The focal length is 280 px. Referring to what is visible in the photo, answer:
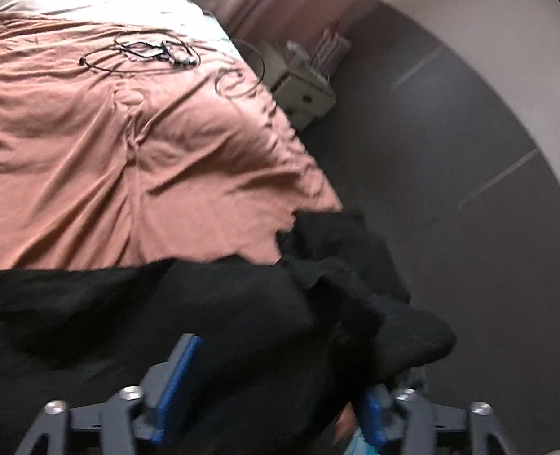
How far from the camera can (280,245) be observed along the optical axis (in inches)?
17.09

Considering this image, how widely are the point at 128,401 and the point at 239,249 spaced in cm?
33.4

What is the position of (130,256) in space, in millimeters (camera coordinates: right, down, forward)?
(-172, 30, 286)

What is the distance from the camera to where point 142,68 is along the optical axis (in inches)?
17.79

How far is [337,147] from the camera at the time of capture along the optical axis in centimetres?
138.5

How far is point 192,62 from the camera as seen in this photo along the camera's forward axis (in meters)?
0.573

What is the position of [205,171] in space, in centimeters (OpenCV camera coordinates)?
(-12.0, -9.3, 43.3)

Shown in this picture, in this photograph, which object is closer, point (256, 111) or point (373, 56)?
point (256, 111)

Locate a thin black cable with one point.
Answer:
(143, 50)

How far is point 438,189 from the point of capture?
0.988 meters

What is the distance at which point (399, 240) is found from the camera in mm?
1089

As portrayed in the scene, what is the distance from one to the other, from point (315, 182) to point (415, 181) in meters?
0.664

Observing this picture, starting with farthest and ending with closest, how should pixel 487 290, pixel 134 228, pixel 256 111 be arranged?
pixel 487 290 > pixel 256 111 > pixel 134 228

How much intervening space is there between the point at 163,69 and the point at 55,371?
1.899ft

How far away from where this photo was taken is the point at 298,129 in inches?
61.96

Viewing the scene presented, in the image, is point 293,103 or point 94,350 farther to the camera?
point 293,103

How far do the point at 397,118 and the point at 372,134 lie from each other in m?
0.149

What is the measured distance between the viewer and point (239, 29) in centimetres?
114.4
